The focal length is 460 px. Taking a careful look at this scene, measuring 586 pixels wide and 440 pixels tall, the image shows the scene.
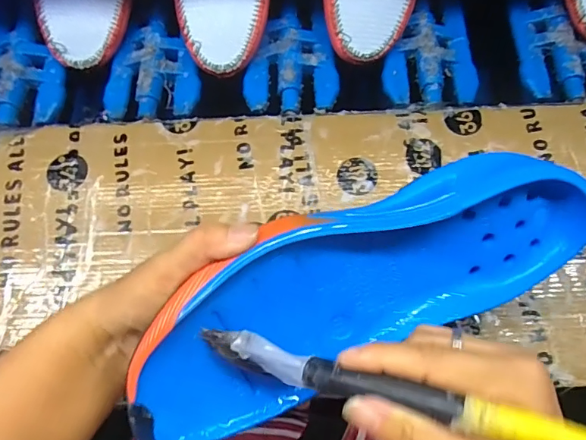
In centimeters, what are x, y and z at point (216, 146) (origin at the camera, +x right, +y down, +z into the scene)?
(-6.5, -6.3, 40.5)

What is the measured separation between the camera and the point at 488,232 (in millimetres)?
261

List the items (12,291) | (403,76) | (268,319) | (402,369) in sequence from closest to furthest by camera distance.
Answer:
(402,369) → (268,319) → (12,291) → (403,76)

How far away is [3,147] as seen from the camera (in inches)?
16.53

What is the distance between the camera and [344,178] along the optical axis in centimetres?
38.5

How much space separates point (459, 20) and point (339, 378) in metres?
0.436

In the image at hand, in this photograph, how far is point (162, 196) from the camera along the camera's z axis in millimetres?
395

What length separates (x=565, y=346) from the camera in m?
0.326

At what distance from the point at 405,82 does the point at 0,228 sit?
38.3 centimetres

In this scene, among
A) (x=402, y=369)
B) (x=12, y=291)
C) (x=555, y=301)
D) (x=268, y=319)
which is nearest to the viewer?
(x=402, y=369)

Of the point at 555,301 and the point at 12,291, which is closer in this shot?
the point at 555,301

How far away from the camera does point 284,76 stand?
46.1 cm

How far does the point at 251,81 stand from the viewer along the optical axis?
18.60 inches

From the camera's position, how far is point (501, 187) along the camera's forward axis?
0.241m

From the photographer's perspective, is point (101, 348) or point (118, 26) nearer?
point (101, 348)

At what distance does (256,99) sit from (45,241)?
227 mm

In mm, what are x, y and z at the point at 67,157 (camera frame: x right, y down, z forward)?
(-193, -54, 414)

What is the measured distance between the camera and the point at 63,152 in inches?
16.33

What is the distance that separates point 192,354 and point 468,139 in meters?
0.286

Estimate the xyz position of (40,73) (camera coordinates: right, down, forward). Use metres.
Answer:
(-0.258, -0.150, 0.498)

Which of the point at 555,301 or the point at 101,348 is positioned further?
the point at 555,301

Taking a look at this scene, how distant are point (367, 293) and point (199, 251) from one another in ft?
0.317

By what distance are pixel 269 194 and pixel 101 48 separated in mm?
252
